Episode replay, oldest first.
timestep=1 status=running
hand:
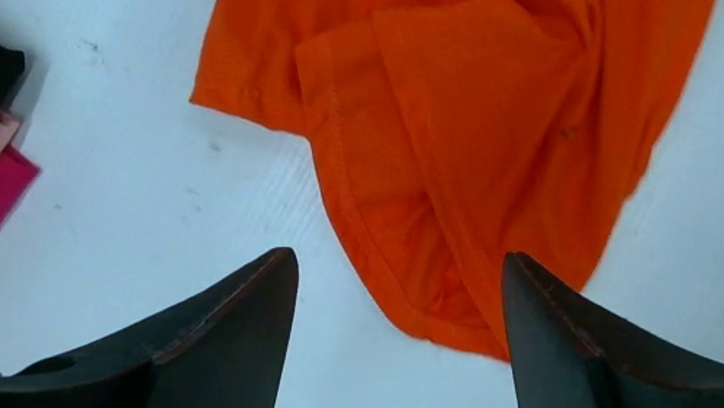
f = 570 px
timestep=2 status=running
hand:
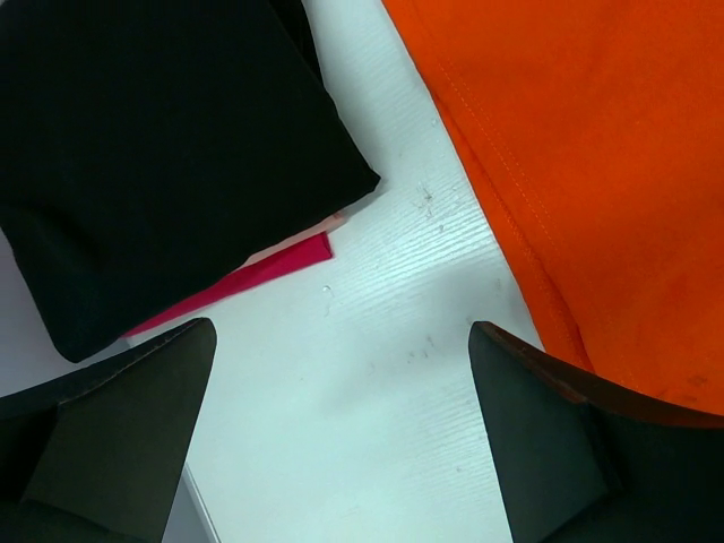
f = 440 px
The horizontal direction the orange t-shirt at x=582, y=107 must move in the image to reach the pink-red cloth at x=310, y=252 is left.
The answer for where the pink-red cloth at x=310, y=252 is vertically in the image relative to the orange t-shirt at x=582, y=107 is down.
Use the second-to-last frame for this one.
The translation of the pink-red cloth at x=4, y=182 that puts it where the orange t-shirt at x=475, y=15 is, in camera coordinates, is 10.3in right, 3.2in up and 1.5in back.
